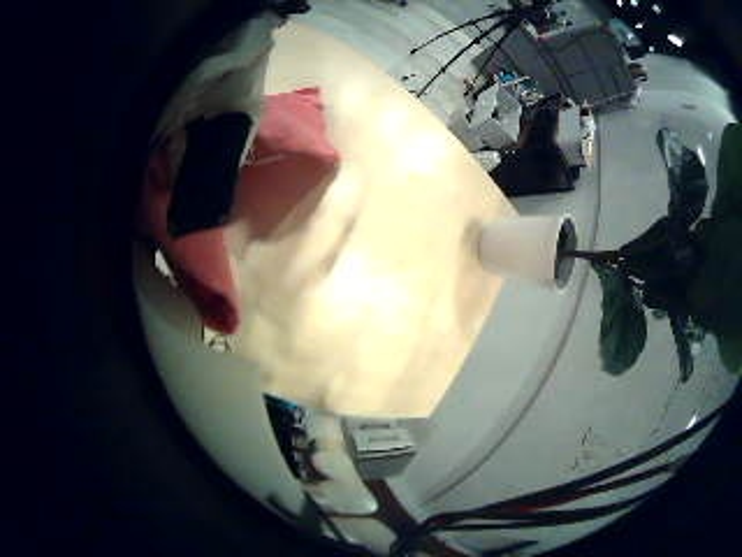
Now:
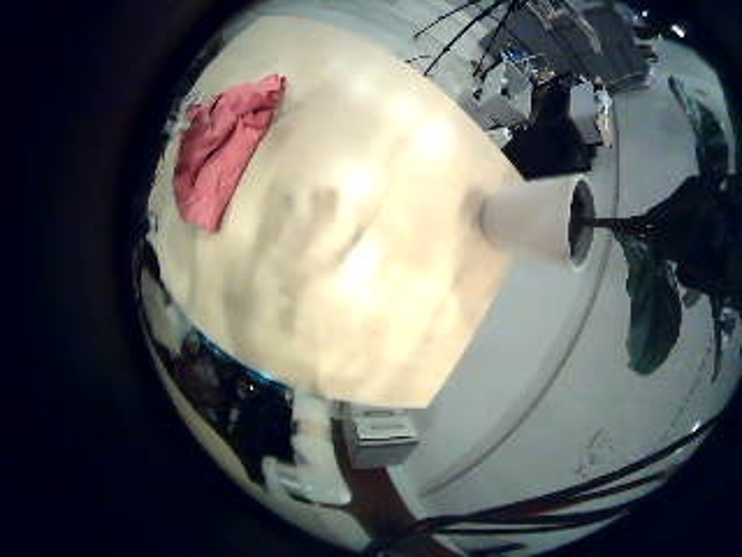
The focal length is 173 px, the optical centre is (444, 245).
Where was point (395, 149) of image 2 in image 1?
[406, 186]
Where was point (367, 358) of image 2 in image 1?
[377, 374]
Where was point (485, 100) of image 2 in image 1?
[476, 122]
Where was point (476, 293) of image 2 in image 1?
[472, 311]
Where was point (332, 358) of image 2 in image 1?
[345, 376]
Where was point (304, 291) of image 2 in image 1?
[321, 316]
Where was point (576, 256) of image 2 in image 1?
[559, 279]
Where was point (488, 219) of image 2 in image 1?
[484, 247]
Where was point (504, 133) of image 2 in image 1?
[493, 156]
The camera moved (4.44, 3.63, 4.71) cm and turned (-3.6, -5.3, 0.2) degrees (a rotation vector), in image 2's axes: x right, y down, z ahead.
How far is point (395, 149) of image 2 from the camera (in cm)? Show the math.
Same point in image 1: (406, 186)
Lens distortion: too large to triangulate
Depth by eye ≈ 29.7 cm
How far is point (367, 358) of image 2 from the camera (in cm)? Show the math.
Same point in image 1: (377, 374)
Lens distortion: too large to triangulate
Depth by eye ≈ 32.6 cm
